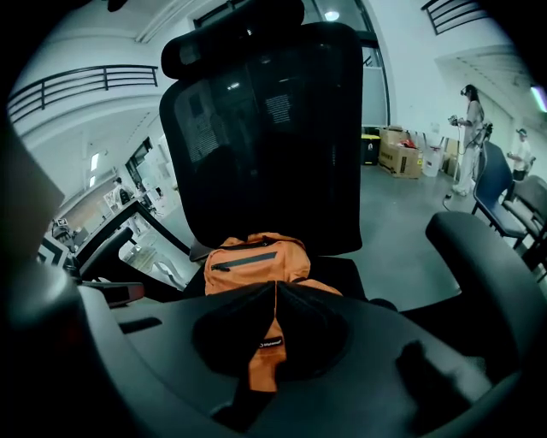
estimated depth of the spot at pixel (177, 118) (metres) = 0.23
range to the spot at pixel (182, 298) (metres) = 0.30
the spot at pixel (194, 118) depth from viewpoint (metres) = 0.22
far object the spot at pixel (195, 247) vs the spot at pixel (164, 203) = spot at pixel (164, 203)
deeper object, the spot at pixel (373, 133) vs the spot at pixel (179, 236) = spot at pixel (373, 133)
